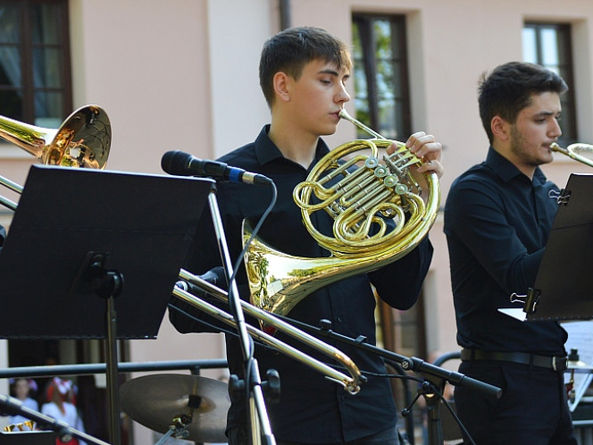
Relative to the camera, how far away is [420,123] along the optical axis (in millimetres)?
30700

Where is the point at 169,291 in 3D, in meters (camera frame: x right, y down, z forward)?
(-0.38, 0.21, 7.17)

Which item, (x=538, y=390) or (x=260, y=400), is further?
(x=538, y=390)

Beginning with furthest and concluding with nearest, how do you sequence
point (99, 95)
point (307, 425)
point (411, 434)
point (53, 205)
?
1. point (99, 95)
2. point (411, 434)
3. point (307, 425)
4. point (53, 205)

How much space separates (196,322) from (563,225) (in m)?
1.63

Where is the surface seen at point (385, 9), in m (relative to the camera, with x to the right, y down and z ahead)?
(1.13, -2.72, 30.38)

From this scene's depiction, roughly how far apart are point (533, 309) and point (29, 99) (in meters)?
18.5

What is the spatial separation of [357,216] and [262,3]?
1991 cm

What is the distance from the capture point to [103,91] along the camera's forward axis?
26770mm

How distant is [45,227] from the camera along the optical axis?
6503 mm

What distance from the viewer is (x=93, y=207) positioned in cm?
660

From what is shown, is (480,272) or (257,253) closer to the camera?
(257,253)

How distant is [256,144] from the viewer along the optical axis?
903 cm

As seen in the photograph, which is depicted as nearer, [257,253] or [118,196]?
[118,196]

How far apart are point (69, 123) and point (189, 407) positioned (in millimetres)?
3381

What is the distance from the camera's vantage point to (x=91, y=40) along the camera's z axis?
26.8 m

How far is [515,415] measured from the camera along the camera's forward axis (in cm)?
947

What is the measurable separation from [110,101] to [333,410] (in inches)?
745

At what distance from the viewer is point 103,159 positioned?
779 centimetres

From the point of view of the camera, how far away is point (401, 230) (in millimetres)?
8671

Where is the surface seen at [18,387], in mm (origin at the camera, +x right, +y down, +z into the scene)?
(-2793, 1654, 23890)

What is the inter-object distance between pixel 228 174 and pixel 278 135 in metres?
1.63

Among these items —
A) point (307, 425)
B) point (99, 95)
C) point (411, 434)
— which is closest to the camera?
point (307, 425)
